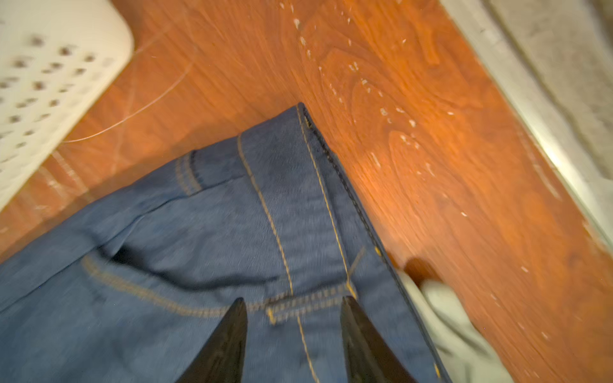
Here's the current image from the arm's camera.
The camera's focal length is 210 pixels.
For a person standing where the camera is and facing the same way, which hand, left or right, is farther from the white perforated basket at <67, 43>? -> right
If you covered the right half of this photo with your hand, would most of the white perforated basket at <67, 43> still be visible? -> yes
